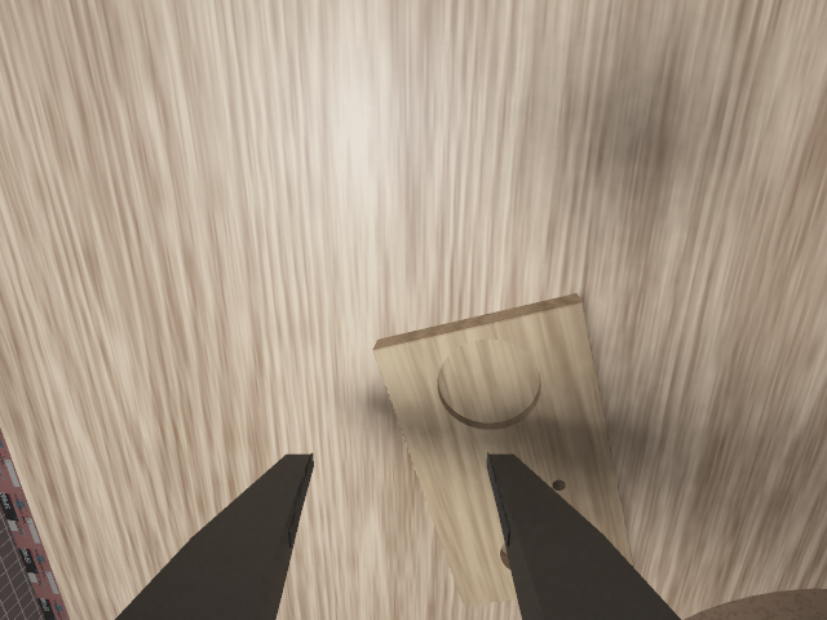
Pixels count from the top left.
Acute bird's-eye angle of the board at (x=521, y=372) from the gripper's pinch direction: 72 deg
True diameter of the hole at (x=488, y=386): 4cm
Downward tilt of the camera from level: 68 deg
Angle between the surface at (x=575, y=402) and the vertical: 90 deg
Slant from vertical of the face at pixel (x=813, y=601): 1 deg
